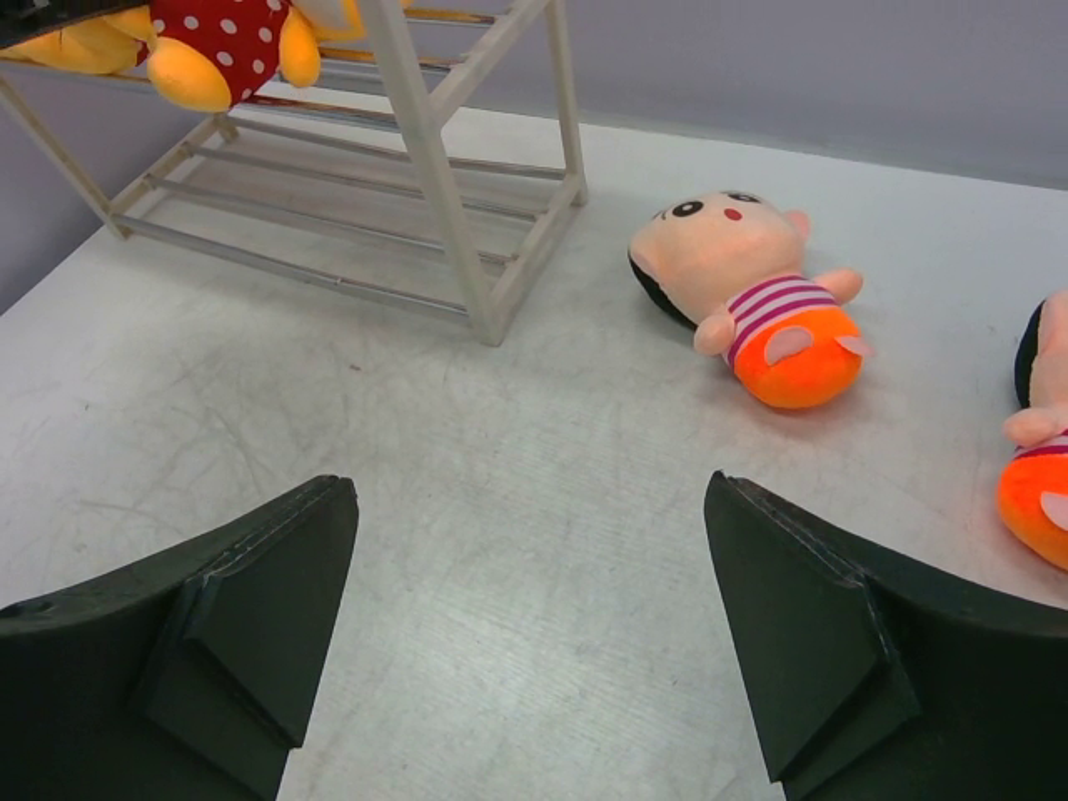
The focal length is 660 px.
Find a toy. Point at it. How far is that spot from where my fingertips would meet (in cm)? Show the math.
Where the fingertips would meet: pixel (517, 481), depth: about 14.9 cm
Toy: pixel (718, 259), depth: about 42.2 cm
Forward = object depth - fingertip depth = 42.2 - 14.9 = 27.3 cm
Right of the fingertips: about 12.4 cm
Down from the fingertips: about -10.8 cm
Total distance = sqrt(forward^2 + right^2 + down^2) = sqrt(27.3^2 + 12.4^2 + (-10.8)^2) = 31.9 cm
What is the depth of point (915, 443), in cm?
41.4
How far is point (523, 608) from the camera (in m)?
0.391
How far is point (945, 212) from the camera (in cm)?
52.4
